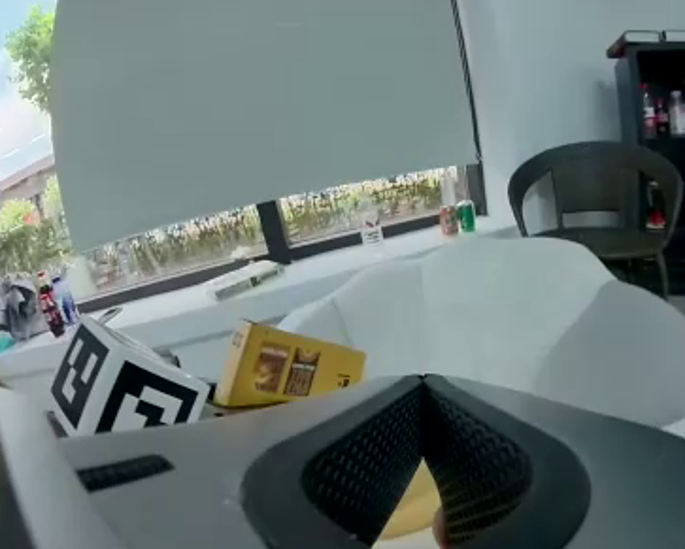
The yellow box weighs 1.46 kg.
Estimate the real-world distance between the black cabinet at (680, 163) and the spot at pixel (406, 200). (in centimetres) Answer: 121.4 centimetres
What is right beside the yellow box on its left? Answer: A white cube with black square patterns is next to it.
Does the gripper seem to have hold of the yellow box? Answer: No, the yellow box is beyond the gripper and not in its grasp.
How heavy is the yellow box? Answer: 1.46 kg
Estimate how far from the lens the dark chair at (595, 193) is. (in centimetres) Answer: 71.2 centimetres
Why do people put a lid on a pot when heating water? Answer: A lid traps heat and steam, so the water boils sooner.
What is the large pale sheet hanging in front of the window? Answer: A roller blind
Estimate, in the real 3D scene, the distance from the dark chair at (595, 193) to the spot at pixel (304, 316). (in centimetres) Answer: 104.1 centimetres
